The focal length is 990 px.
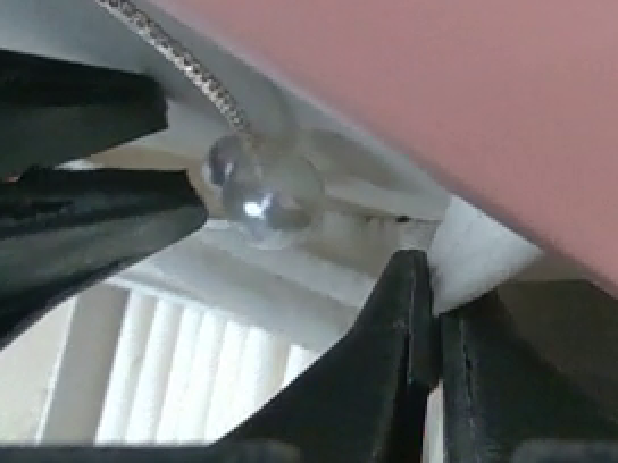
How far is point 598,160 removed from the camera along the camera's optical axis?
0.341 ft

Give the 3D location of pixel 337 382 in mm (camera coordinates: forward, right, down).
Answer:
(95, 3, 14)

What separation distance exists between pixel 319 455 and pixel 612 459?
4.5 cm

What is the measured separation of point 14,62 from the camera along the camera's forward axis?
6.18 inches

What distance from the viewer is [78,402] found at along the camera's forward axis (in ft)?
1.008

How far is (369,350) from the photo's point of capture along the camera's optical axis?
10.3 cm

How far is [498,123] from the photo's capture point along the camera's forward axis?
9.8 centimetres

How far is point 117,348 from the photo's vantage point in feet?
0.996

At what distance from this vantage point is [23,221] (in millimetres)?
144

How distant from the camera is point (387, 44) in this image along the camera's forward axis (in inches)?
3.61

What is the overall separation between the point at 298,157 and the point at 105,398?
175 millimetres

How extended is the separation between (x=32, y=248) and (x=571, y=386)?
8.7 centimetres

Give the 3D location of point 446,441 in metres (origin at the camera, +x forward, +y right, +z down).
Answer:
(0.080, 0.011, 0.017)

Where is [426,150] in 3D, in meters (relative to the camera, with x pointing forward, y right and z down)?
(0.094, 0.011, -0.008)

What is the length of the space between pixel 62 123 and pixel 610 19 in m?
0.094

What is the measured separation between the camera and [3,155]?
166 millimetres
